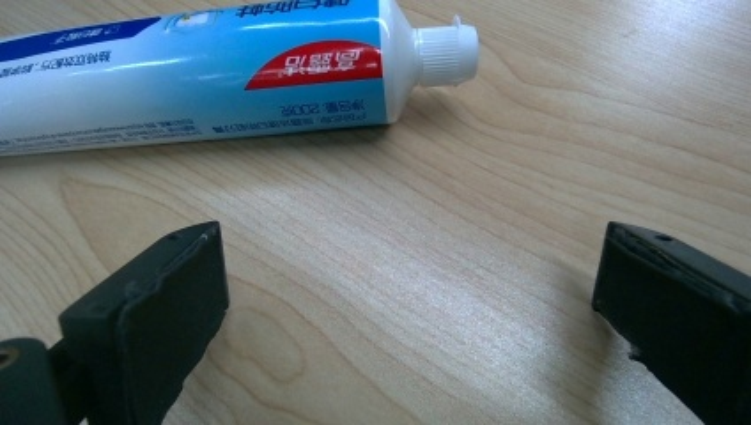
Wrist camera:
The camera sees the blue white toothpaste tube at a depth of 10.3 centimeters.
